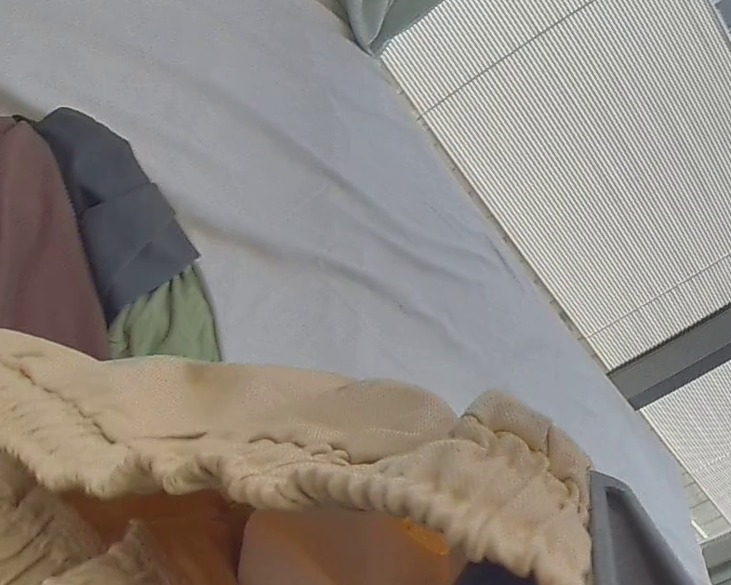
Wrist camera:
* **depth to the spot at (698,428):** 136.0 cm.
* **viewer distance to the spot at (723,577):** 145.5 cm.
* **more distant of the spot at (538,314) / the spot at (177,318):** The spot at (538,314).
* **the spot at (724,148) range from camera:** 100.8 cm.
